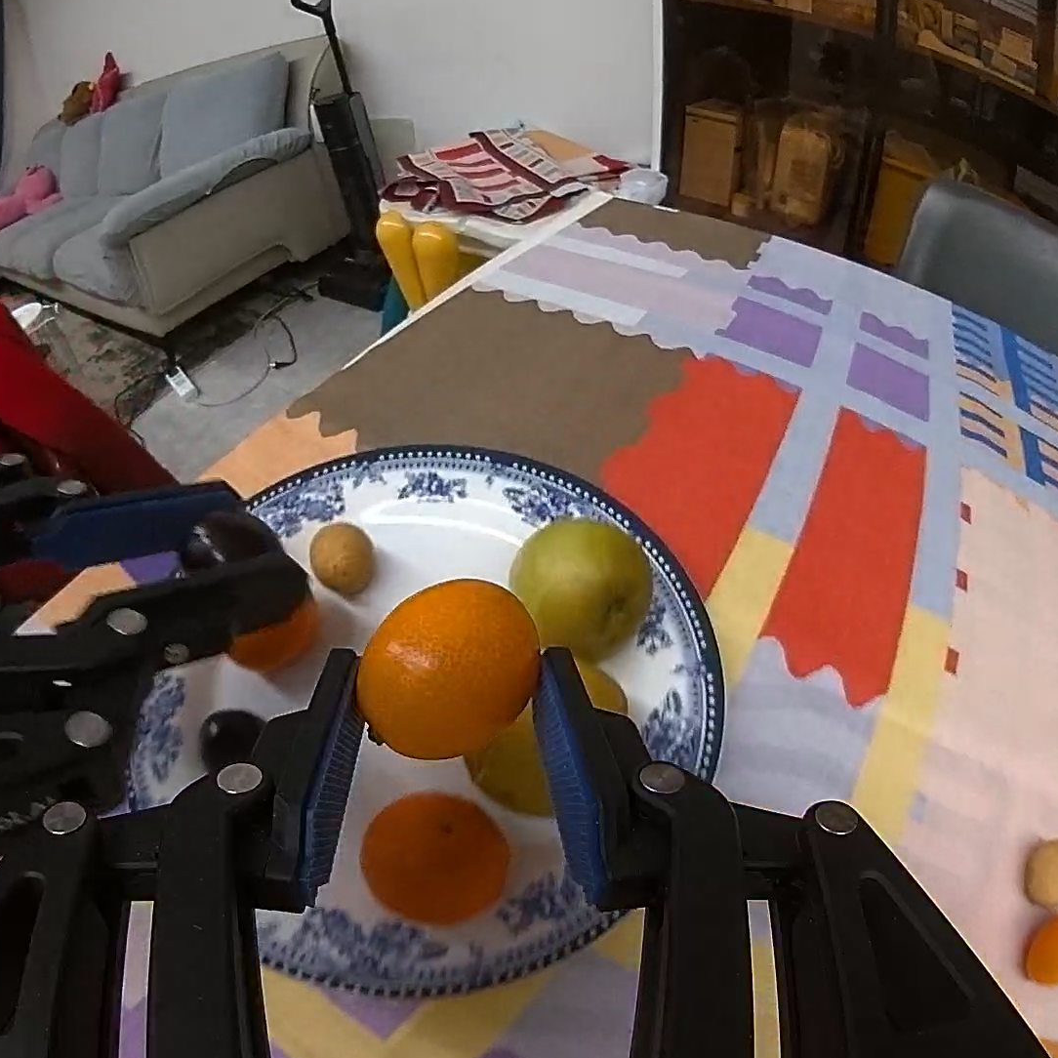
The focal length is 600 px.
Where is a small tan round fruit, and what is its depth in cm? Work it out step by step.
Pixel: (339, 551)
Endpoints: (342, 522), (342, 593)
Apparent span = 593 - 522 = 71 px
Real span ~ 2.7 cm
Distance = focal length * real span / apparent span = 600 * 2.7 / 71 = 22.8 cm
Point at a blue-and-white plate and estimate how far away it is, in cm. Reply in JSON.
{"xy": [441, 511], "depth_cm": 25.6}
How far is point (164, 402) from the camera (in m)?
1.649
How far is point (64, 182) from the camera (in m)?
2.518
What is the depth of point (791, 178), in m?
0.942
